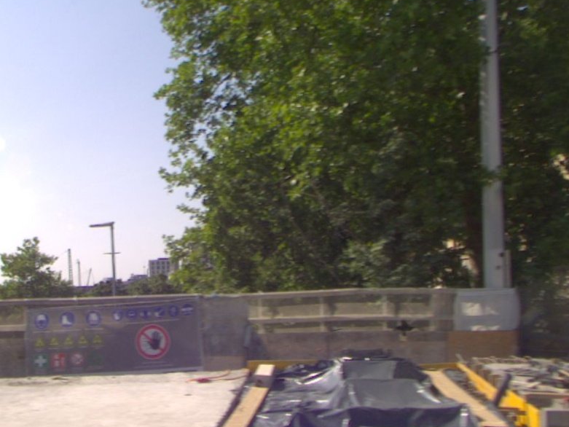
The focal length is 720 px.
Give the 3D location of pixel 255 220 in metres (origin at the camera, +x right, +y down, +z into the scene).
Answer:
(-0.73, 0.16, 17.51)

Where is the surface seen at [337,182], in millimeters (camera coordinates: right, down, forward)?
(1159, -663, 17273)

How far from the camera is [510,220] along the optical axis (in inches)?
635

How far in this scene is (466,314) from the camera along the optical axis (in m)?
15.0

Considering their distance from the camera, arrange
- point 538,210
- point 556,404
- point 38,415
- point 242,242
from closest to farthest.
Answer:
point 38,415, point 556,404, point 538,210, point 242,242

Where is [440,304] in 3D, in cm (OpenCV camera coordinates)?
(302, 177, 1500)

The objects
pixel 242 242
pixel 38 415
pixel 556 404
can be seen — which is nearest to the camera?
pixel 38 415

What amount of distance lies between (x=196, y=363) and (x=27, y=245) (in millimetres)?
46739

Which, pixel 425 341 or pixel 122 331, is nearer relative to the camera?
pixel 122 331

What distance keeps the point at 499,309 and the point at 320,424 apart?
803cm

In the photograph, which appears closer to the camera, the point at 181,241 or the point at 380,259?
the point at 380,259

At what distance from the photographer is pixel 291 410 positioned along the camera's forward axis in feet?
31.1

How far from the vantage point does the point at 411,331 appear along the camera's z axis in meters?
18.1

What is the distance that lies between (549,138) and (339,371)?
713 centimetres

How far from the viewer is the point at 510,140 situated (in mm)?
16759

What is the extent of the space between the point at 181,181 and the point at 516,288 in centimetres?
852

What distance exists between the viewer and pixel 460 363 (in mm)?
13544

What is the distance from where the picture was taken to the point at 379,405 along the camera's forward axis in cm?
891

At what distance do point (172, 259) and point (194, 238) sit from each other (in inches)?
43.6

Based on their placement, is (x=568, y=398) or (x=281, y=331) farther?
(x=281, y=331)

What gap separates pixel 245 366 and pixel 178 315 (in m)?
1.65

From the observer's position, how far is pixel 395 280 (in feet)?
53.0

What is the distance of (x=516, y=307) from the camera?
1517 cm
